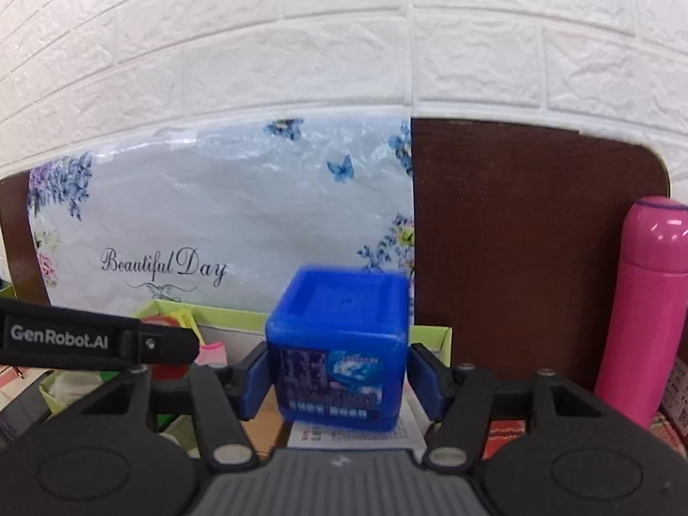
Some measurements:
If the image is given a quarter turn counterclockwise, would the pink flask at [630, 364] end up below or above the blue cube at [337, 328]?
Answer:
above
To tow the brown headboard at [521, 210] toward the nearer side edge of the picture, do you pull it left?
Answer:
no
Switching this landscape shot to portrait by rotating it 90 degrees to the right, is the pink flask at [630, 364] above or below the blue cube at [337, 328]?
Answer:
below
